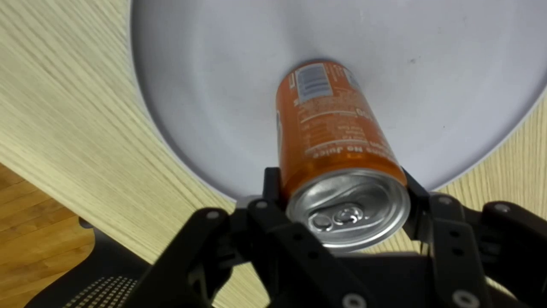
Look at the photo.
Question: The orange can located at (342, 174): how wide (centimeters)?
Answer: approx. 5.0 cm

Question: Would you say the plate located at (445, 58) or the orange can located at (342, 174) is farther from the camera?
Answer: the plate

